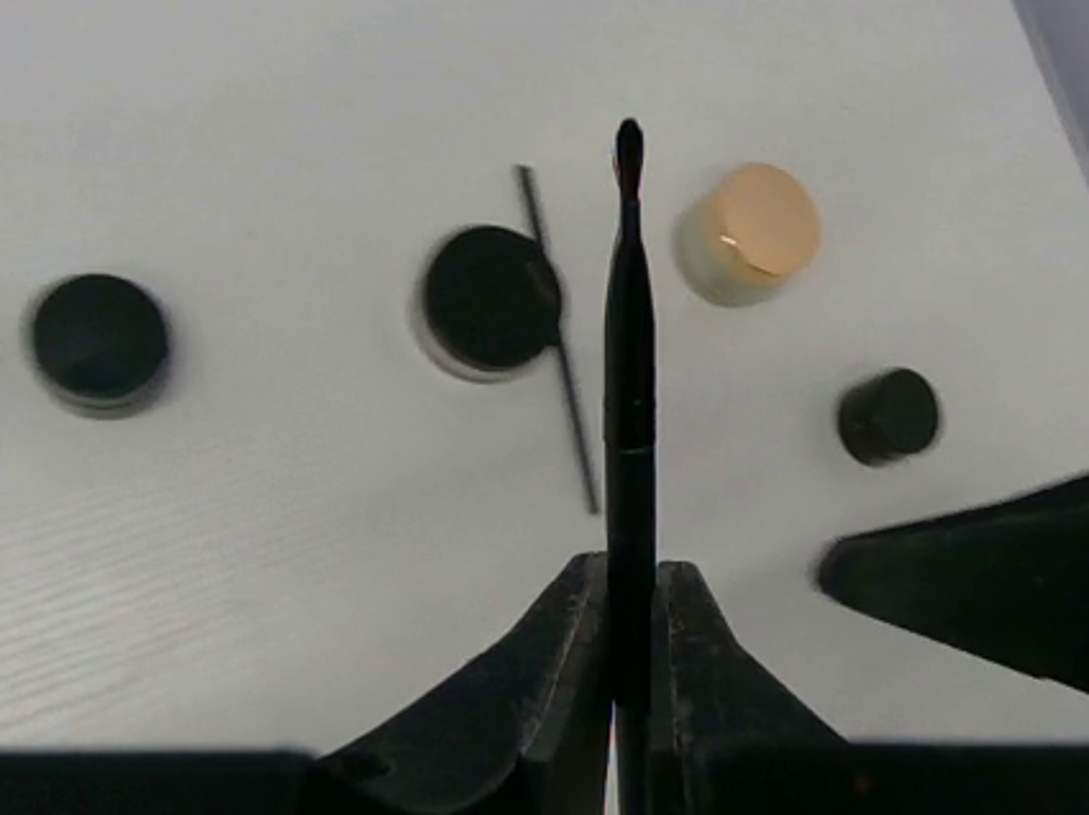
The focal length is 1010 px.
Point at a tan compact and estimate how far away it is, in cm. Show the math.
Pixel: (749, 237)
Edges: (698, 290), (801, 187)
Size in pixels = √((801 - 698)² + (290 - 187)²) = 146 px
True size ≈ 6.8 cm
Distance = focal length · true size / size in pixels = 1010 · 6.8 / 146 = 47.0 cm
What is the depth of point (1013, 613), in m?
0.225
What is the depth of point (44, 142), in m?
0.371
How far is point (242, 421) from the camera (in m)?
0.385
